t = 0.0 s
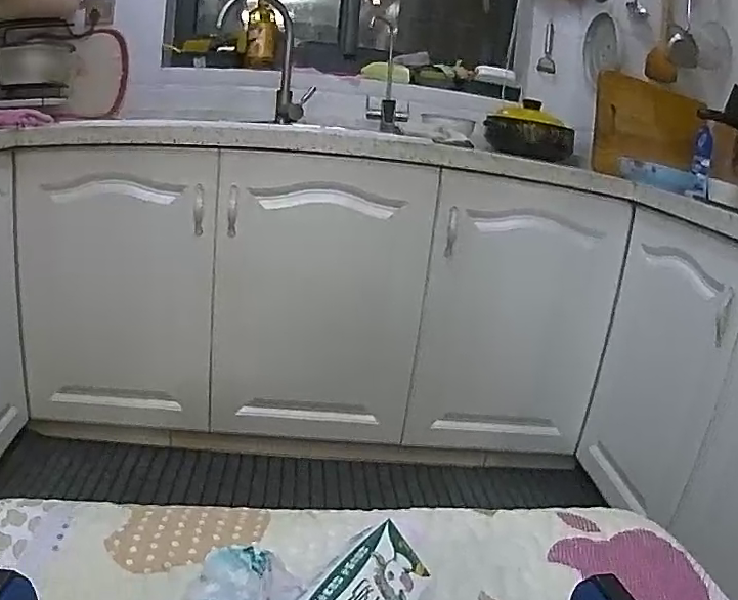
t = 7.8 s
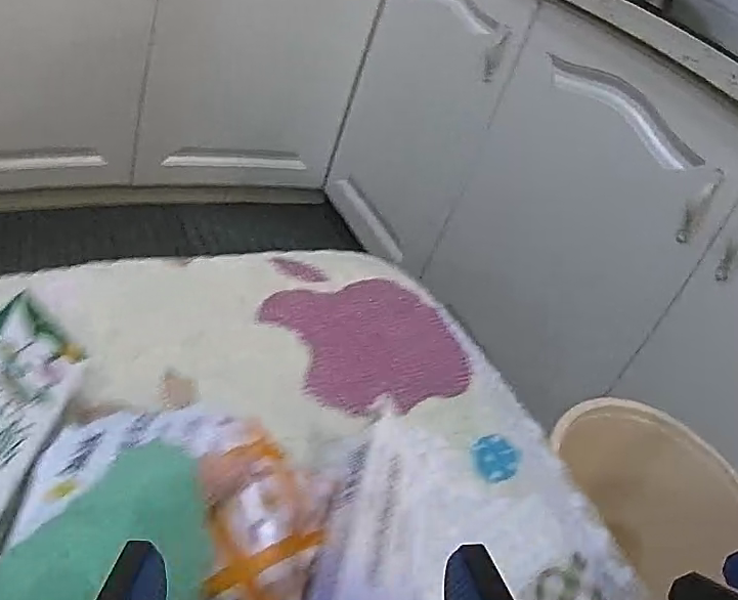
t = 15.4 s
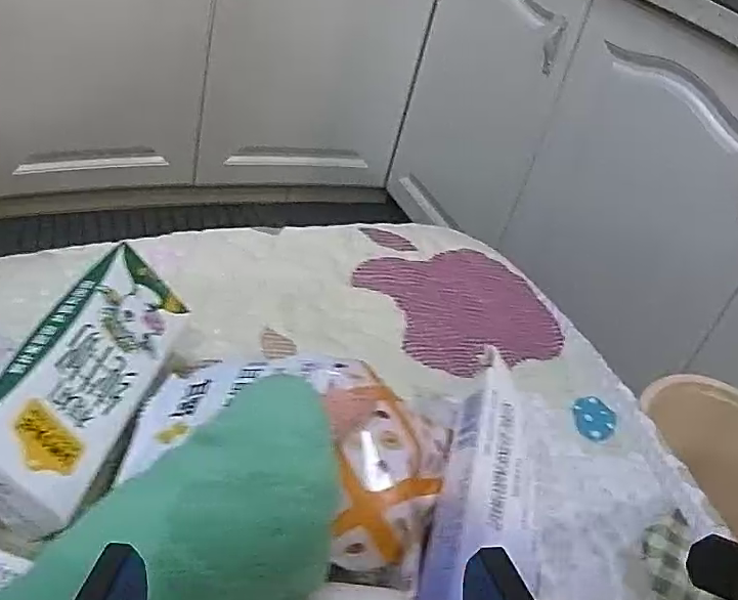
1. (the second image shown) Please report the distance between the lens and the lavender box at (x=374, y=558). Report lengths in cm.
Approx. 22 cm
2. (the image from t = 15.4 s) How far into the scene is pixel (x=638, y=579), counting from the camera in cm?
Approx. 25 cm
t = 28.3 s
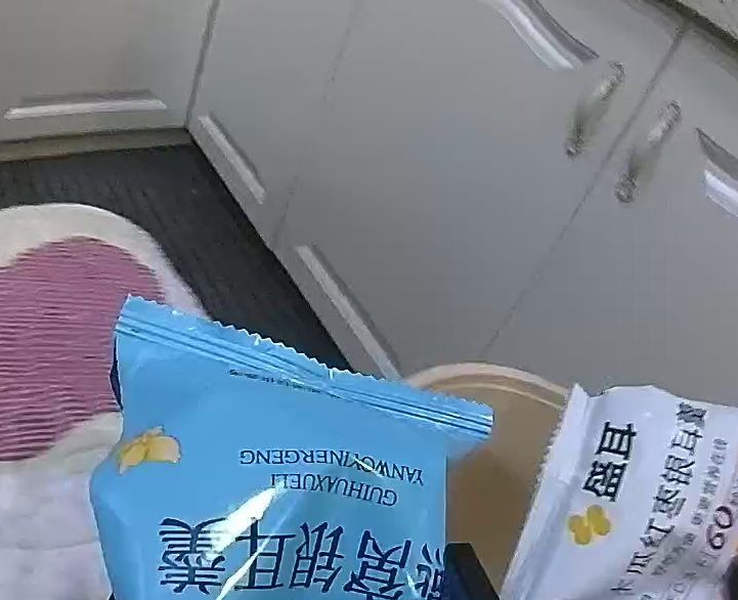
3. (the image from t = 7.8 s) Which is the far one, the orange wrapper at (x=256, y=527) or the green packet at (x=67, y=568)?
The orange wrapper
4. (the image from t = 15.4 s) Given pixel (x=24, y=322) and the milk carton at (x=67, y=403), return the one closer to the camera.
The milk carton at (x=67, y=403)
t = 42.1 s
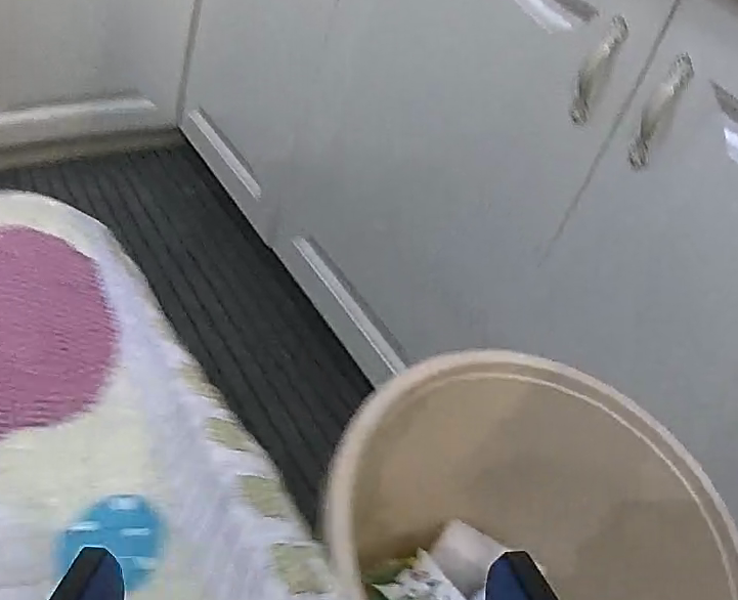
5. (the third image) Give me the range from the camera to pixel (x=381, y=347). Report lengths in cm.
Approx. 33 cm
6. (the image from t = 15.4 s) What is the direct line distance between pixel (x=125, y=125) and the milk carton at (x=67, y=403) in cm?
Approx. 116 cm
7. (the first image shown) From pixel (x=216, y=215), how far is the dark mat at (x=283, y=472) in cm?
Approx. 60 cm
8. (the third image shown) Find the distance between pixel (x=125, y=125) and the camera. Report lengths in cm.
Approx. 122 cm
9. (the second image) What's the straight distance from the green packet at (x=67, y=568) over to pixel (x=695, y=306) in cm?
Approx. 74 cm
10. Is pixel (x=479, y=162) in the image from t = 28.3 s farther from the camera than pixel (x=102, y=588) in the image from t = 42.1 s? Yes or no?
Yes
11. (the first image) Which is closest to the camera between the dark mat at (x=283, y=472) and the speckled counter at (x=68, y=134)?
The speckled counter
